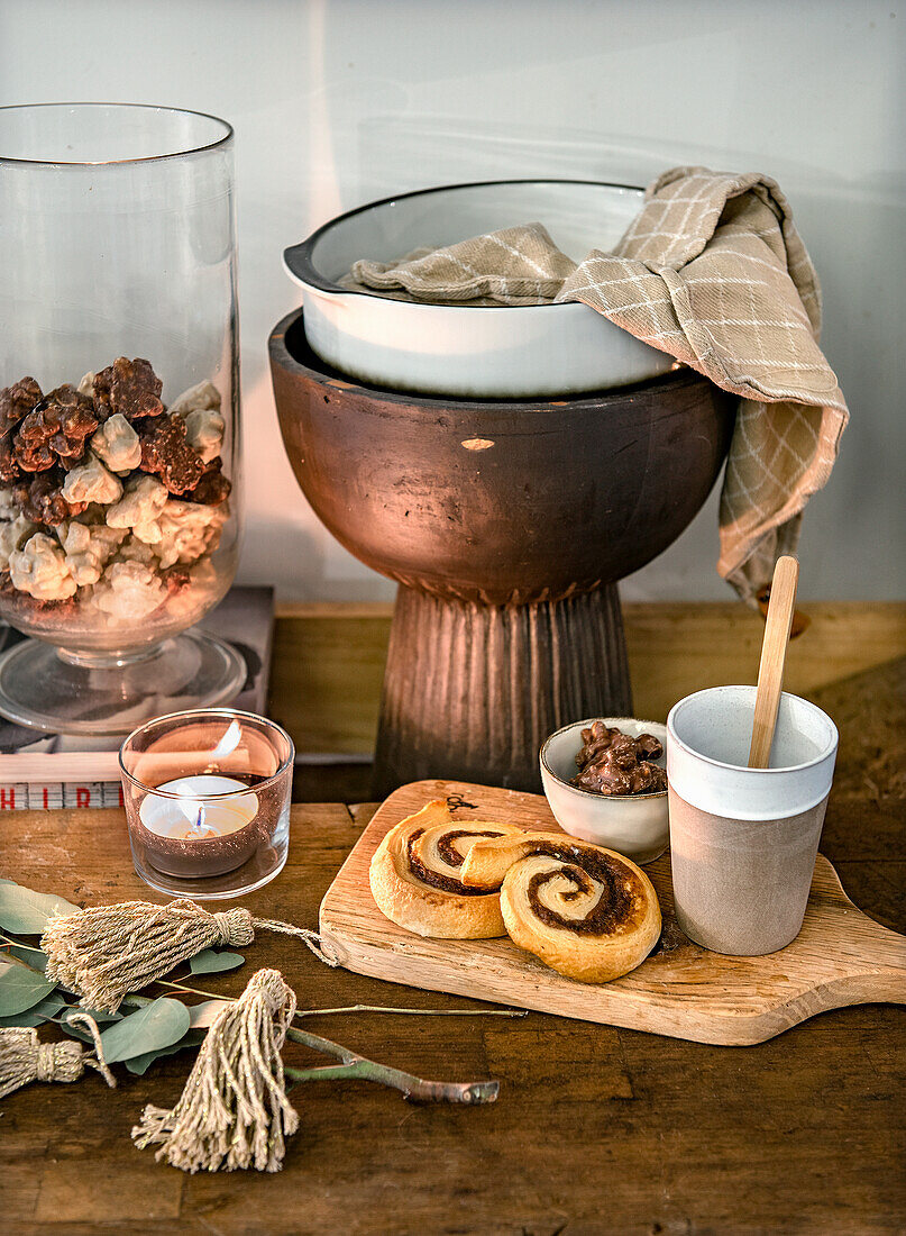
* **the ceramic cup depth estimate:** 905 mm
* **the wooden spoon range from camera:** 947 mm
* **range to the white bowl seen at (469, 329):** 1004 mm
